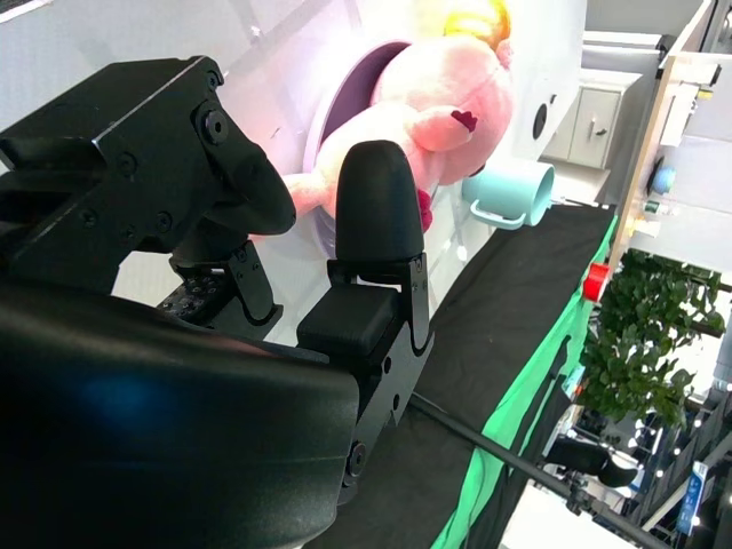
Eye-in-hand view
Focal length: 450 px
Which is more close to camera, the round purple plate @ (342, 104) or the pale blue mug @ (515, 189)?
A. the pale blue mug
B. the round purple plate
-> B
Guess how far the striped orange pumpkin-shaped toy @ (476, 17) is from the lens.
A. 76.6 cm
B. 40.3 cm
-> B
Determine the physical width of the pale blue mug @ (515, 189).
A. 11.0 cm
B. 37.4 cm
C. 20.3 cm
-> A
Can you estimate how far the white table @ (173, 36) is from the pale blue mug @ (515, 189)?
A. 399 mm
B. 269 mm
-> A
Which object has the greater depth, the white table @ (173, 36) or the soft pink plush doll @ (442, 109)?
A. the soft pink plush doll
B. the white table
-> A
